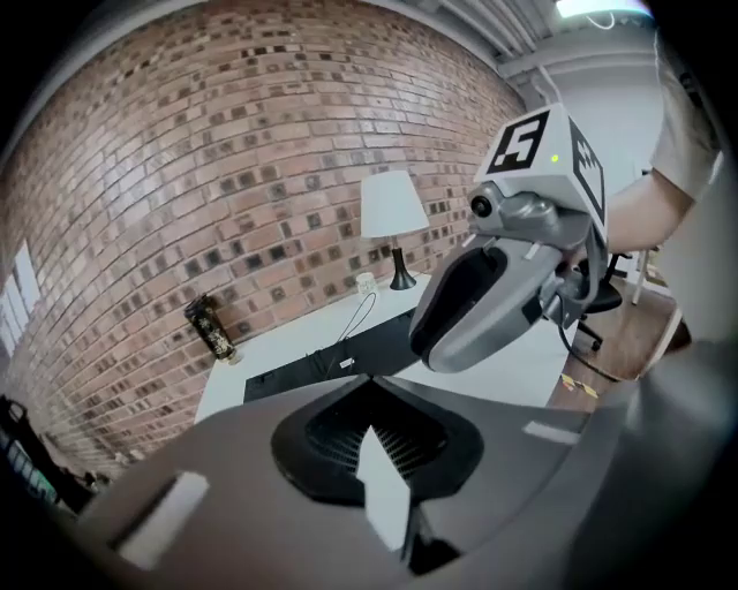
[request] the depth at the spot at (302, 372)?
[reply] Looks like 0.306 metres.
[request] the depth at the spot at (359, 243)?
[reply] Looks like 0.620 metres.
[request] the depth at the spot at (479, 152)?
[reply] Looks like 0.808 metres.
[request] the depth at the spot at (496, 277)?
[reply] Looks like 0.087 metres.
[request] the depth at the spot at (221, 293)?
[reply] Looks like 0.450 metres.
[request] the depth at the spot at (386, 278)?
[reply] Looks like 0.713 metres.
